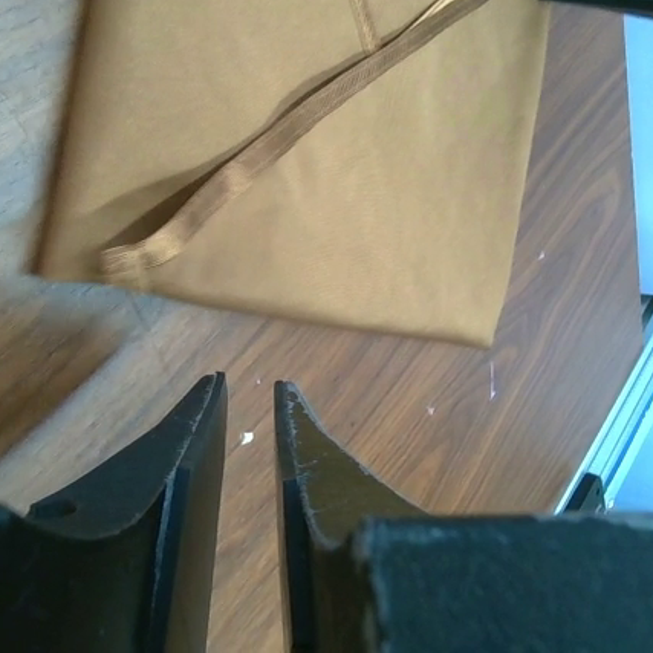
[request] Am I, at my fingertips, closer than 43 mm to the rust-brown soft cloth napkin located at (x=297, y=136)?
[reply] Nope
